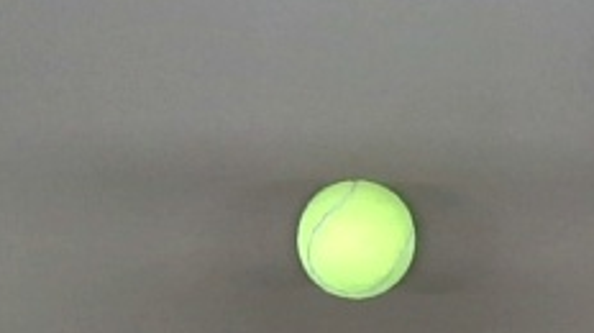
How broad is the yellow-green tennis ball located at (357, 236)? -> roughly 6.4 cm
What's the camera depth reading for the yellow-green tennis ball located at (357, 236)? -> About 53.6 cm from the camera.
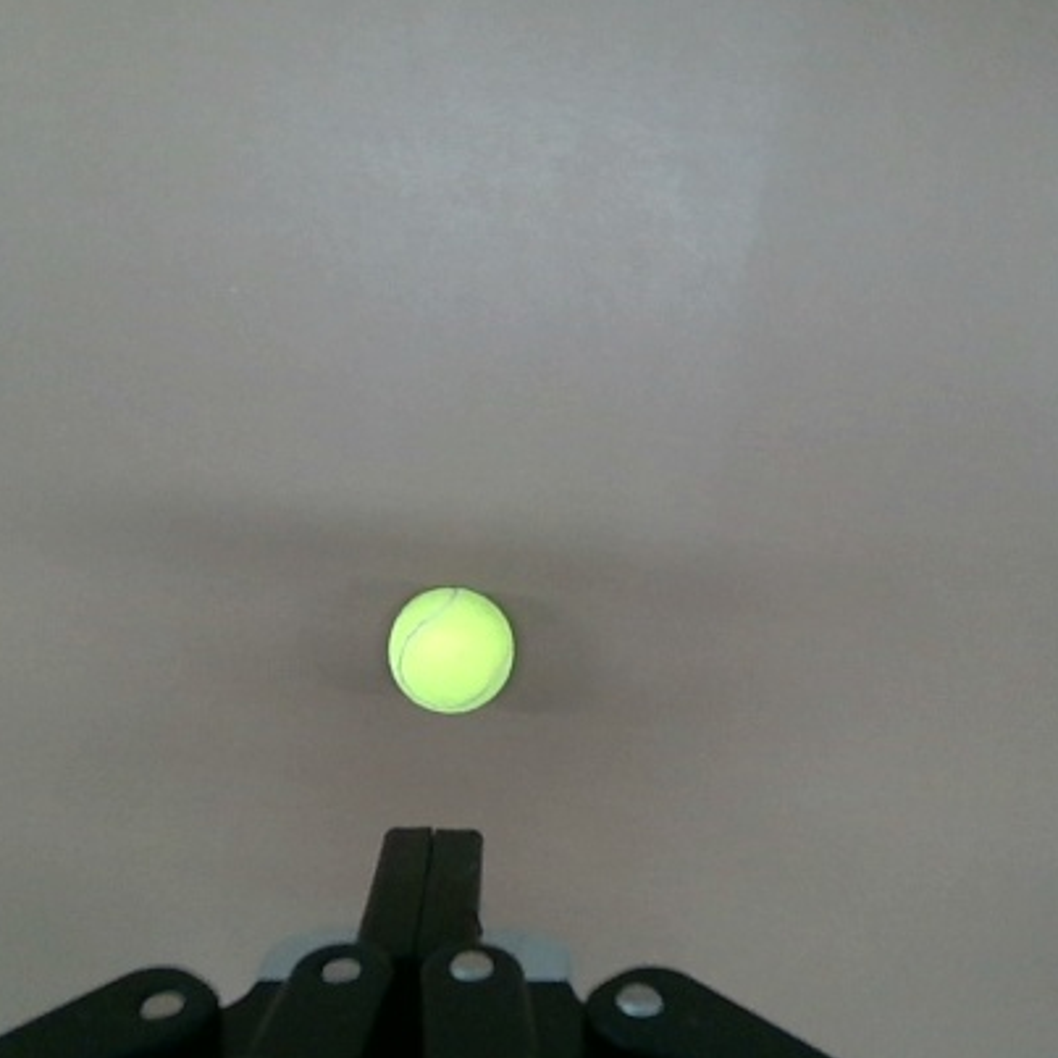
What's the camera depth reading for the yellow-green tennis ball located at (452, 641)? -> About 52.3 cm from the camera.
